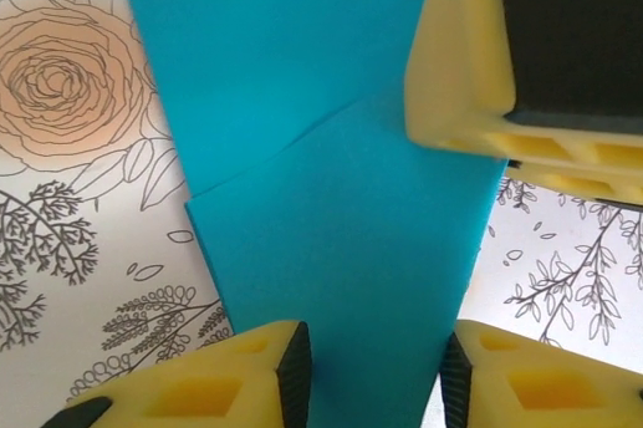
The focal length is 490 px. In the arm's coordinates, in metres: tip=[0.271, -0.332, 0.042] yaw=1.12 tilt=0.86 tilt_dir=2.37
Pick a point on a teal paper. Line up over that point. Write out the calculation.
Teal paper: at (350, 234)
Spot straight below the gripper: (363, 341)
Gap right in the picture ≈ -0.004 m
Gap up in the picture ≈ 0.022 m
Picture right, in the arm's axes = (cos(yaw), sin(yaw)) = (cos(1.12), sin(1.12)) = (0.436, 0.900)
Picture up, in the arm's axes = (-sin(yaw), cos(yaw)) = (-0.900, 0.436)
Move = gap right × picture right + gap up × picture up = -0.004 × (0.436, 0.900) + 0.022 × (-0.900, 0.436) = (-0.022, 0.006) m
New position = tip + move = (0.271, -0.332) + (-0.022, 0.006) = (0.249, -0.326) m
Length of the move = √((-0.022)² + 0.006²) = 0.023 m
Already lined up (within 0.02 m)? 0.023 ≥ 0.02, so no
